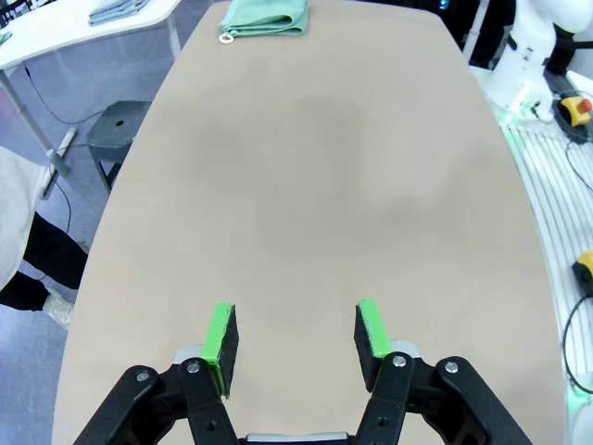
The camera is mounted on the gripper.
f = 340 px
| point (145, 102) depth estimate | 122.0 centimetres. |
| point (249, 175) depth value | 42.9 centimetres. |
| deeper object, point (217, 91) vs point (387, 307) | Point (217, 91). |
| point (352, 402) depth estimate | 29.3 centimetres. |
